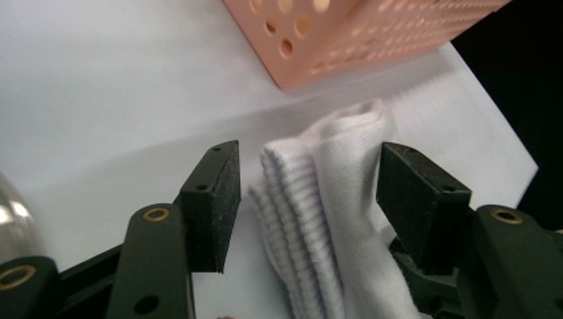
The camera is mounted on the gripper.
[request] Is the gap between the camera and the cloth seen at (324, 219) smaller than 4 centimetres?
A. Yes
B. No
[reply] B
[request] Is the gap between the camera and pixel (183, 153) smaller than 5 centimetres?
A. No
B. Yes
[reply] A
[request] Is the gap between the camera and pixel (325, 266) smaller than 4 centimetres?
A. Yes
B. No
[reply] B
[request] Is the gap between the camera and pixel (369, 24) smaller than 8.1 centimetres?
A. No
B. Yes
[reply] A
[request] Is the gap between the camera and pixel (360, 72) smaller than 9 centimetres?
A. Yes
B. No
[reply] B
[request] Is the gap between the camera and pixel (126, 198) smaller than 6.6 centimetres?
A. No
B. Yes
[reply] A
